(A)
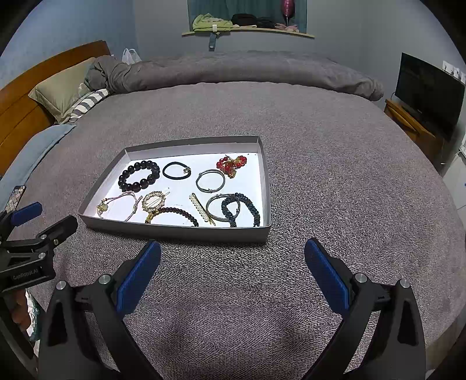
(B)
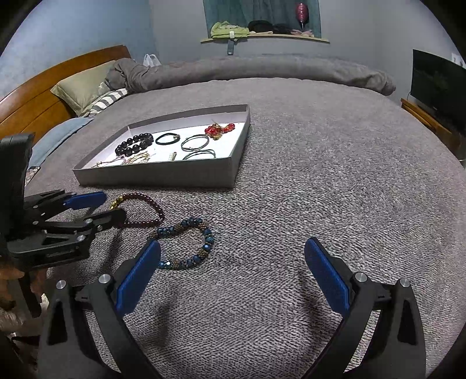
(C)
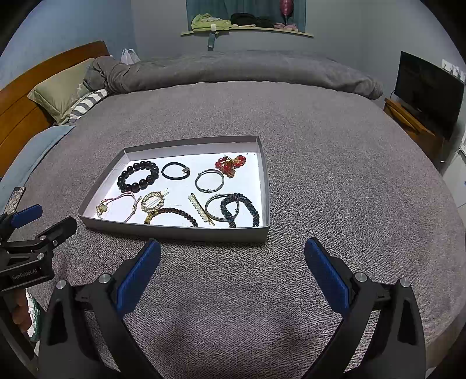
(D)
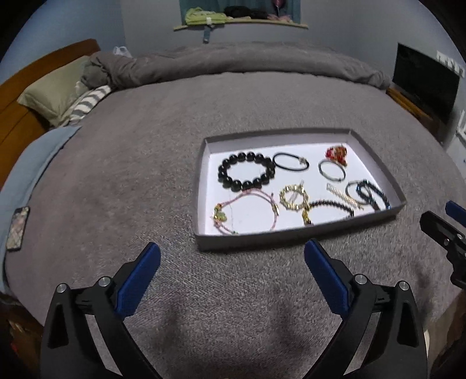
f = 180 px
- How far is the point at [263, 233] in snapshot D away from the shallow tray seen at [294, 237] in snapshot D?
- 0.041 m
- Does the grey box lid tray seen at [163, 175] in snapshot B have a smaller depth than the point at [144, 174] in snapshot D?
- yes
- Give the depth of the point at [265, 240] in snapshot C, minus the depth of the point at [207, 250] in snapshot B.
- 0.053 m
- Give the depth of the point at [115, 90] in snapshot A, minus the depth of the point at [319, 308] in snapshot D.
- 0.671 m
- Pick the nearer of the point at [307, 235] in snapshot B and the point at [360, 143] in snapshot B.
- the point at [307, 235] in snapshot B
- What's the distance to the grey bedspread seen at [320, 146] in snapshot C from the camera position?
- 0.336 m
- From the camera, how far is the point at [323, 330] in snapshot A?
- 0.135 m
